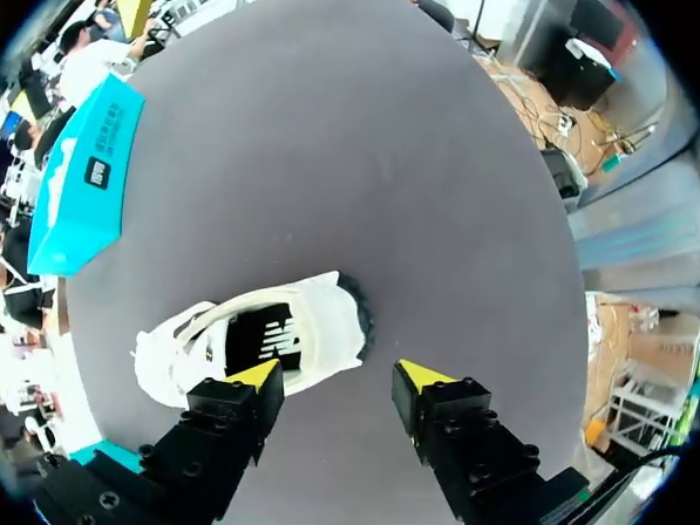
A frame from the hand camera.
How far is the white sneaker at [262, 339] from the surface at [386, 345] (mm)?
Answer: 117 millimetres.
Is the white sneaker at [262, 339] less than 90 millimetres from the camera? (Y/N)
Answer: N.
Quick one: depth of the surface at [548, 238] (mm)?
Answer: 225 millimetres.
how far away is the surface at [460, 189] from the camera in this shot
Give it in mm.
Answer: 242 millimetres.
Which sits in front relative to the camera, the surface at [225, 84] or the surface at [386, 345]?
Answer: The surface at [386, 345].
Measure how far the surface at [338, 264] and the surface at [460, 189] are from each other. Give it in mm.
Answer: 154 millimetres.
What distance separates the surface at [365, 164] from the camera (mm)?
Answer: 254 millimetres.
